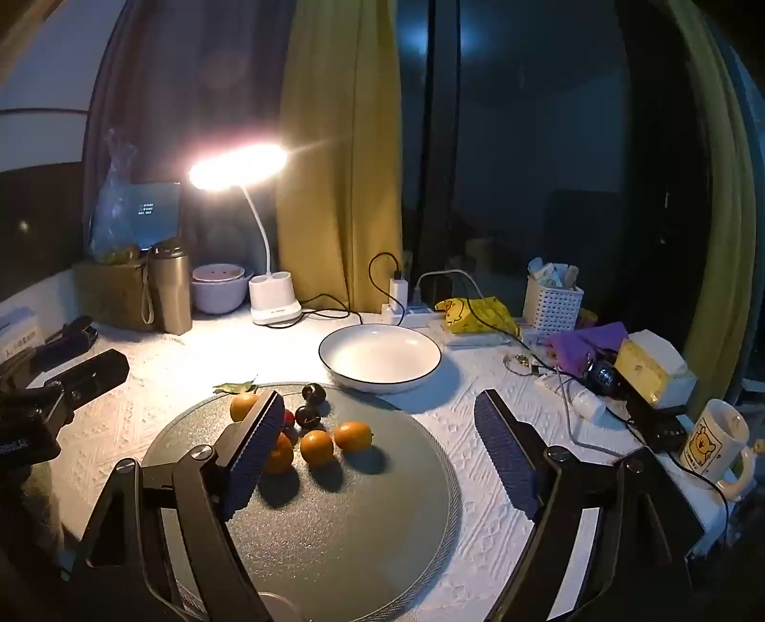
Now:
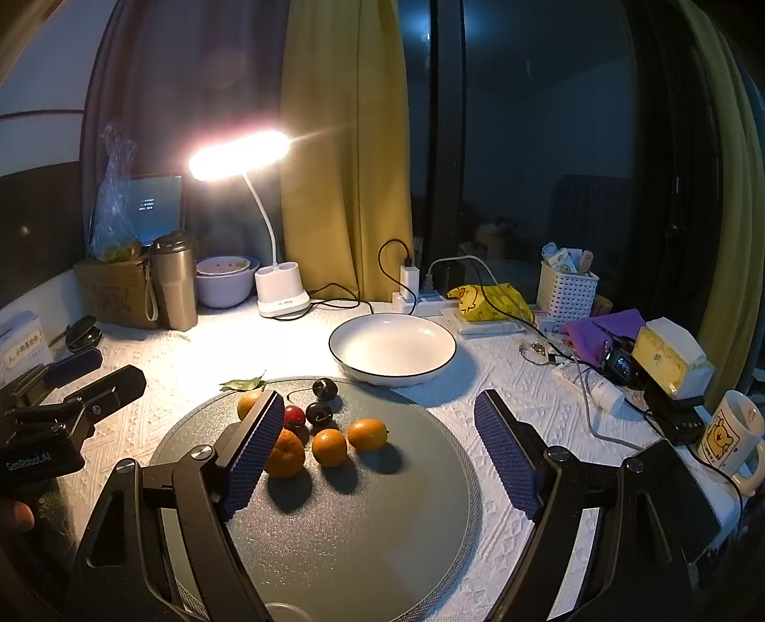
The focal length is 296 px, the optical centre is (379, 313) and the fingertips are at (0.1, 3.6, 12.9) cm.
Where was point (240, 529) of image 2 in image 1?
[231, 523]
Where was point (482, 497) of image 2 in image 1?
[462, 498]
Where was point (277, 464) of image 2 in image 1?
[269, 462]
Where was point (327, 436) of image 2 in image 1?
[315, 437]
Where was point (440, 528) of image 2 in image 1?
[421, 525]
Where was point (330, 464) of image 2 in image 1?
[317, 464]
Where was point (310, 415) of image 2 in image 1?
[299, 417]
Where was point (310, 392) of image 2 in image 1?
[300, 396]
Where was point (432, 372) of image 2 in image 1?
[417, 380]
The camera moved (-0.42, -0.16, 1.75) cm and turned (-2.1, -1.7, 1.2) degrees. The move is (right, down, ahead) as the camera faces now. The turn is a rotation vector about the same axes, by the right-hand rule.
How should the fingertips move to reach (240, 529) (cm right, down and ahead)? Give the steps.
In image 1: (231, 523)
Lens distortion: significant, but it mostly cancels in the depth
Without the rotation = (231, 523) rotated by (2.1, 1.7, -1.2) degrees = (249, 507)
Shift in y = 507 - 529 = -22 px
Pixels from centre = 507 - 313 = 194 px
Depth = (focal length * move down - pixels from centre * move ahead) / shift = (296 * (-0.16) - 194 * 1.75) / (-22) = (-47.36 - 339.5) / (-22) = -386.86 / (-22) = 17.6 cm
Right of the camera ≈ -11.6 cm
Down from the camera ≈ 18.1 cm
From the fingertips = (right, down, depth) - fingertips = (-11.6, 18.1, 17.6) - (0.1, 3.6, 12.9) = (-11.7, 14.5, 4.7) cm
Would closing now pinch that exact spot? no
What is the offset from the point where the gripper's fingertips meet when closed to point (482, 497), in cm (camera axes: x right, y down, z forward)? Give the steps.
In image 1: (462, 498)
Lens distortion: too large to triangulate
Depth ≈ 21.0 cm
Right of the camera ≈ 9.1 cm
Down from the camera ≈ 16.2 cm
From the fingertips = (right, down, depth) - fingertips = (9.1, 16.2, 21.0) - (0.1, 3.6, 12.9) = (9.0, 12.6, 8.1) cm
Would closing now pinch that exact spot? no
